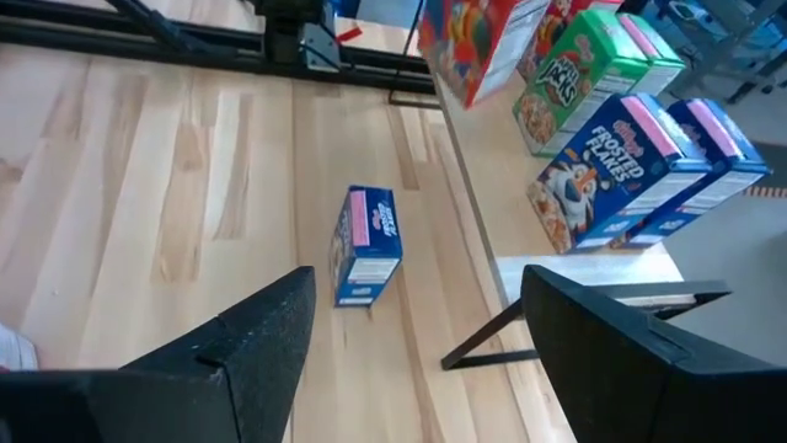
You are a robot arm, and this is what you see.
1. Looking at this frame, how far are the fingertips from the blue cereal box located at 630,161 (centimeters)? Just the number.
23.8
